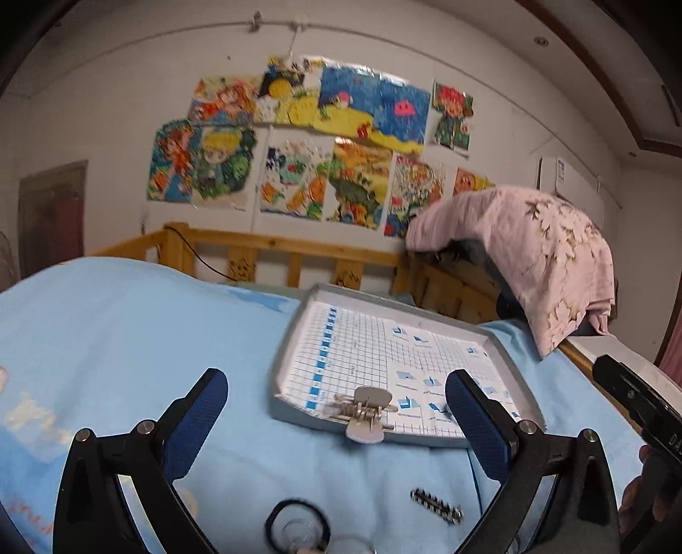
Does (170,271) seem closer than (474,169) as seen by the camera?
Yes

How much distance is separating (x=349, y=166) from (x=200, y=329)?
3.145 feet

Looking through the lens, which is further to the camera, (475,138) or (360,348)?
(475,138)

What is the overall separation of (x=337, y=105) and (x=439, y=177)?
22.08 inches

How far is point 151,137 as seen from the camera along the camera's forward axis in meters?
0.80

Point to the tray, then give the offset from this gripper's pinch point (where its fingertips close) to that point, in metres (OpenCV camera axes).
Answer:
[299, 420], offset (-0.036, 0.081, 0.095)

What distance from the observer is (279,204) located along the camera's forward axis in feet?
3.35

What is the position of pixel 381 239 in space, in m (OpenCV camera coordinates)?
(0.197, -0.257, 1.138)

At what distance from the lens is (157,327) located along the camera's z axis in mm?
236

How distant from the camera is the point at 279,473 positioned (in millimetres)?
188

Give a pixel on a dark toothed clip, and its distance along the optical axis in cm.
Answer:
(437, 507), 16.7 cm

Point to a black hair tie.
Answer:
[299,524]

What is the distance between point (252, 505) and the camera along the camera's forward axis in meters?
0.15

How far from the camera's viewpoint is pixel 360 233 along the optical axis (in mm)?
1116

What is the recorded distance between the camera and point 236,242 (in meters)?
1.00

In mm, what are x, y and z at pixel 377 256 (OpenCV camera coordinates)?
(171, -175, 1112)

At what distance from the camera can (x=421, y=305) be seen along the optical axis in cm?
111.9

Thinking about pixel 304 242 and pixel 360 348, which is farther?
pixel 304 242

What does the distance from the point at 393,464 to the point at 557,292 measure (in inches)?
18.01

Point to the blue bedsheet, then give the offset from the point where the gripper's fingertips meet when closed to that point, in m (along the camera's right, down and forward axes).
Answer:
[128,333], offset (-0.216, 0.002, 0.077)

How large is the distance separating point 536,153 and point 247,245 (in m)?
1.70
